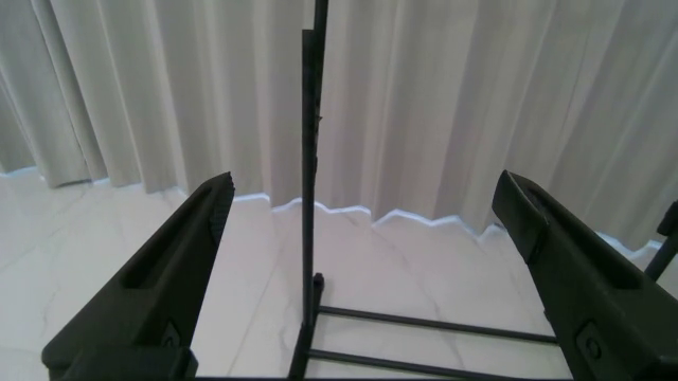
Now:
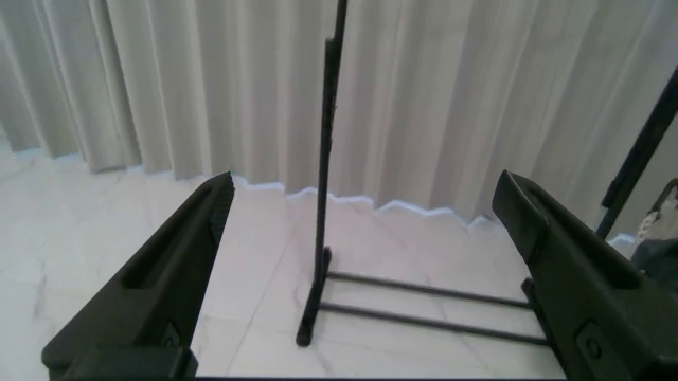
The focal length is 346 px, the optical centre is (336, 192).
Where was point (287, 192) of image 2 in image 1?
[273, 204]
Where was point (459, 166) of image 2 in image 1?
[467, 170]
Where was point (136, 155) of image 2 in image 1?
[99, 166]
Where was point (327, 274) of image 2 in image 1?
[319, 310]
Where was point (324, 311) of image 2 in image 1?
[316, 360]
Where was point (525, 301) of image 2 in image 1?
[552, 334]
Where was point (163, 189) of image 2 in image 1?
[134, 204]
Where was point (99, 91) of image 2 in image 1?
[50, 95]
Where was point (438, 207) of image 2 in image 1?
[444, 216]
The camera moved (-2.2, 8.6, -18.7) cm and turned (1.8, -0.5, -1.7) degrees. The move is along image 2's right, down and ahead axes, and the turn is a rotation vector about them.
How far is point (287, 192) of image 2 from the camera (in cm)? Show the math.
Same point in image 1: (273, 204)
Lens distortion: small
Corrected for the turn = (273, 204) rotated by (-1.8, 0.5, 1.7) degrees = (276, 213)
Disparity in y = 213 - 192 = 21 px
Pixels from centre = 213 - 192 = 21 px
Depth = (focal length * move down - pixels from centre * move ahead) / disparity = (346 * 8.6 - 21 * (-18.7)) / 21 = (2975.6 - (-392.7)) / 21 = 3368.3 / 21 = 160.4 cm
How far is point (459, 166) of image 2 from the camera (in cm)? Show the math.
Same point in image 1: (467, 170)
Lens distortion: small
Corrected for the turn = (467, 170) rotated by (-1.8, 0.5, 1.7) degrees = (471, 185)
Disparity in y = 185 - 166 = 19 px
Pixels from centre = 185 - 192 = -7 px
Depth = (focal length * move down - pixels from centre * move ahead) / disparity = (346 * 8.6 - (-7) * (-18.7)) / 19 = (2975.6 - 130.9) / 19 = 2844.7 / 19 = 149.7 cm
